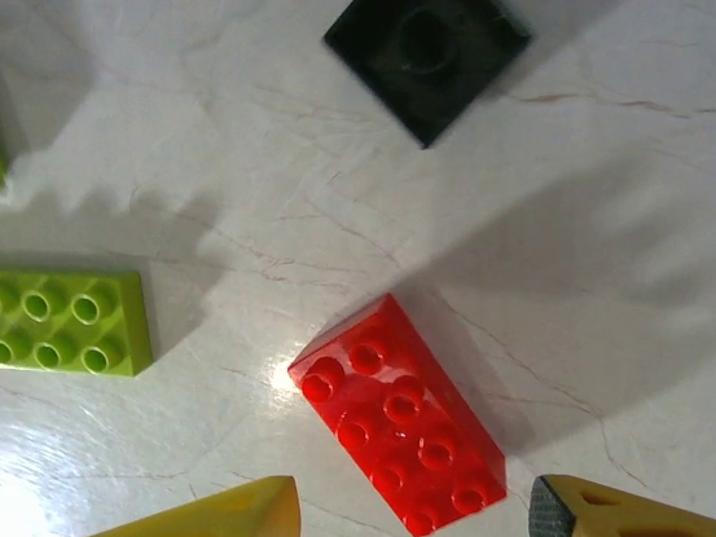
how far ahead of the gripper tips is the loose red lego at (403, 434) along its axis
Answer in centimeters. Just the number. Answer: 4.0
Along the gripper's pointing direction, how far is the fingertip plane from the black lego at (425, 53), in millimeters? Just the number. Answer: 51
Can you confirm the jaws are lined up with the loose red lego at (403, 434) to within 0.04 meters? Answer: yes
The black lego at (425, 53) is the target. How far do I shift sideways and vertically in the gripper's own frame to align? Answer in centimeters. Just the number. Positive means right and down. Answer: (0.2, -7.4)
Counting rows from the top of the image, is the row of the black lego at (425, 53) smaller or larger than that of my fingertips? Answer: smaller
